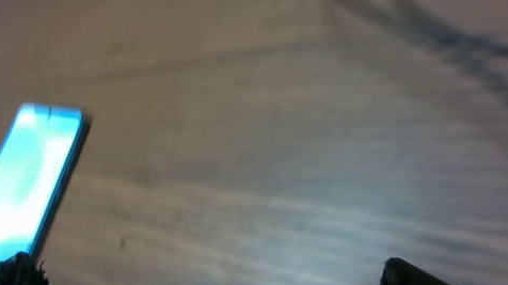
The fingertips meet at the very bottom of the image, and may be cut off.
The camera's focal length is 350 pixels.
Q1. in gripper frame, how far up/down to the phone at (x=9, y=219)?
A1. Down 8.2 cm.

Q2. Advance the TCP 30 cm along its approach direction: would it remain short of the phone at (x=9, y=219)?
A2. No.

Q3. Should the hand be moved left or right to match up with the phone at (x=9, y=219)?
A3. Left.

